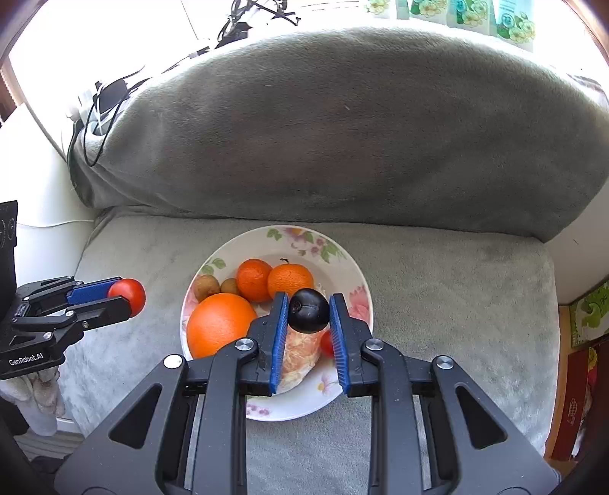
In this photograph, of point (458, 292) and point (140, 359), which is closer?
point (458, 292)

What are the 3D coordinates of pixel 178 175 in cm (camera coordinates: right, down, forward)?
(-13.7, -6.9, 21.9)

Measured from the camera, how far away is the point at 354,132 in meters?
0.16

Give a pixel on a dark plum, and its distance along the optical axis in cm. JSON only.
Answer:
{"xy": [308, 310], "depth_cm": 11.6}

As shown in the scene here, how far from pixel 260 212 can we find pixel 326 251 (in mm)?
102

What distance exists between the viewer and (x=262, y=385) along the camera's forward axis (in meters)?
0.07

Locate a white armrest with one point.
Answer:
(34,182)

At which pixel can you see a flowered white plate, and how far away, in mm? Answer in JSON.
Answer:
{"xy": [289, 232], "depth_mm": 229}

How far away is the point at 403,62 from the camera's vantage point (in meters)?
0.10

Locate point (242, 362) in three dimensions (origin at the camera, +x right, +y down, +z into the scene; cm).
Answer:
(-2.2, 4.2, 7.1)

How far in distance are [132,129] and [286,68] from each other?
0.17 metres

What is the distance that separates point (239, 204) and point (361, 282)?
0.547ft

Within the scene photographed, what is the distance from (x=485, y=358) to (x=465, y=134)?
189 mm

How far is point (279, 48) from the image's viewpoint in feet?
0.37

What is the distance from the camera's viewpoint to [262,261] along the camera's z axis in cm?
21.5

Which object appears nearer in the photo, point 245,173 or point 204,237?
point 245,173

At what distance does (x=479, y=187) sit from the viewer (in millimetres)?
160

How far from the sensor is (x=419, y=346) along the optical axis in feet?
0.56

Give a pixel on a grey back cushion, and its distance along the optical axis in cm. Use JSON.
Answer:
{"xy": [342, 133], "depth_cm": 15.9}

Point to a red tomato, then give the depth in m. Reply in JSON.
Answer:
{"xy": [129, 296], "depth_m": 0.131}

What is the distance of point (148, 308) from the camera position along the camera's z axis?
0.826 feet

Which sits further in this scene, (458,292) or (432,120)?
(458,292)
